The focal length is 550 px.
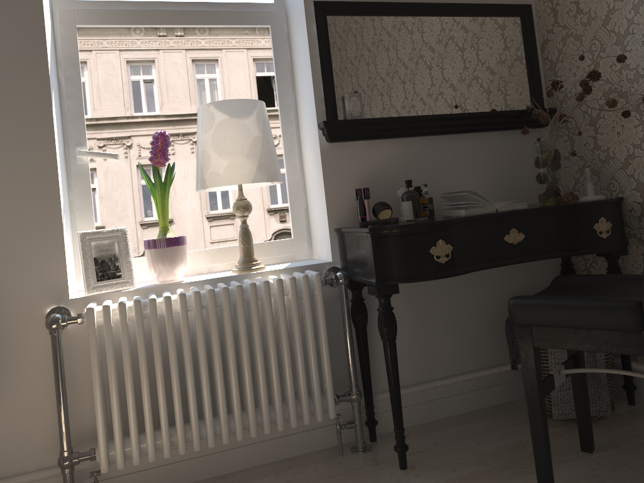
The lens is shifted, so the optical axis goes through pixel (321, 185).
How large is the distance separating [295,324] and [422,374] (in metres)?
0.66

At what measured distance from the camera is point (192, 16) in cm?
233

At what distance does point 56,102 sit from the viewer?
202cm

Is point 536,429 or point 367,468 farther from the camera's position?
point 367,468

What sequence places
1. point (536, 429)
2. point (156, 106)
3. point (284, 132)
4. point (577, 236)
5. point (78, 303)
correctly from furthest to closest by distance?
point (284, 132), point (156, 106), point (577, 236), point (78, 303), point (536, 429)

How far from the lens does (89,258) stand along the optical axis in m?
1.95

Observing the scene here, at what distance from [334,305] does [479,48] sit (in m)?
1.29

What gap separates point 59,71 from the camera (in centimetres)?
217

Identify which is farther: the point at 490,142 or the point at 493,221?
the point at 490,142

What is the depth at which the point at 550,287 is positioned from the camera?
5.94 feet

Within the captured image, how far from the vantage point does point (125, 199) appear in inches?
86.6

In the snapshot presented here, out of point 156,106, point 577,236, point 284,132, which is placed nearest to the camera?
point 577,236

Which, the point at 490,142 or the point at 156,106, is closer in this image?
the point at 156,106

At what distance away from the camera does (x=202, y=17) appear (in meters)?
2.34

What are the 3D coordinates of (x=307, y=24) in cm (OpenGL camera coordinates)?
(-6, 64, -222)

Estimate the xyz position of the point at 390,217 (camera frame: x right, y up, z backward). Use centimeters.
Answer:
(28, -13, -227)

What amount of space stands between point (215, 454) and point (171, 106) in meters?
1.34

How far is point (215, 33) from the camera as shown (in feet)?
7.75

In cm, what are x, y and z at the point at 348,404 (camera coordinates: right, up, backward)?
(10, -84, -214)

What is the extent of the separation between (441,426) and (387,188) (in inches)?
37.9

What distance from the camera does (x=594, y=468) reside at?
175cm

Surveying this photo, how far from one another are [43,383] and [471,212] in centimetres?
160

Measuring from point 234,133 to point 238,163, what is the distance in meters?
0.11
